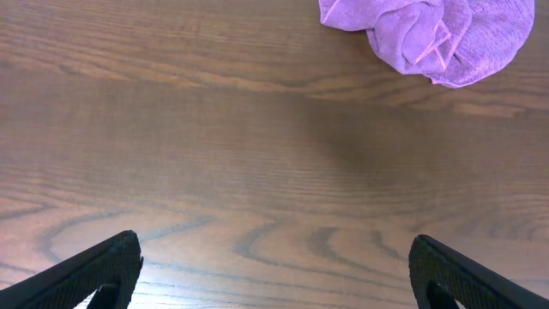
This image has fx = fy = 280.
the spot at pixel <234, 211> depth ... 352 mm
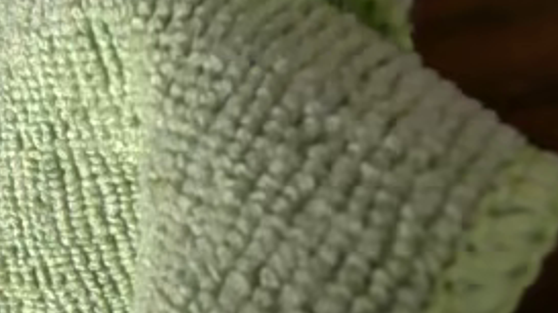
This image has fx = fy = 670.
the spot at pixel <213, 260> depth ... 63 mm
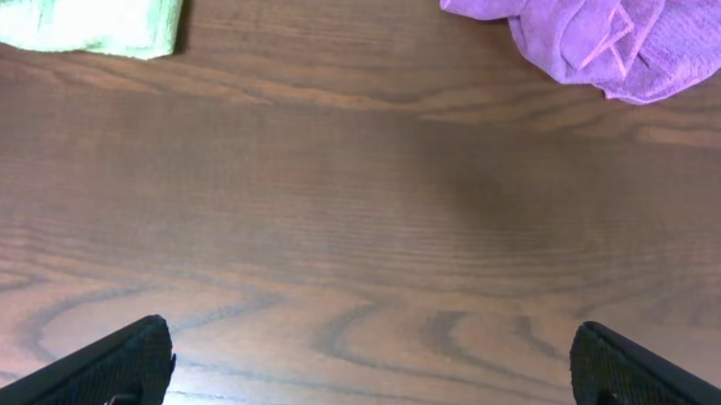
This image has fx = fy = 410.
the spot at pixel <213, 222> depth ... 363 mm
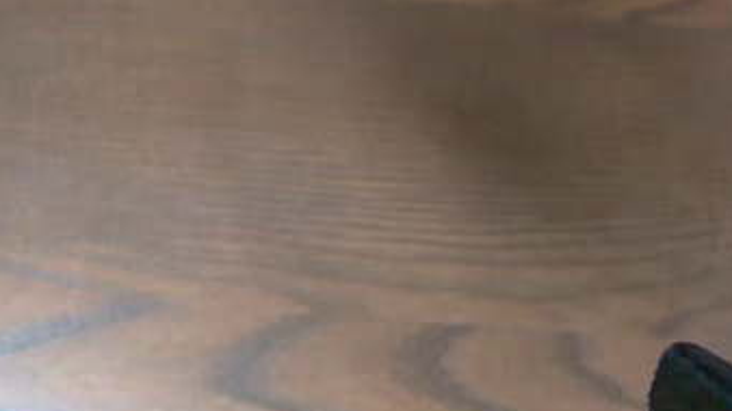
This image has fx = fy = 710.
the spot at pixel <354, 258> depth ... 367 mm
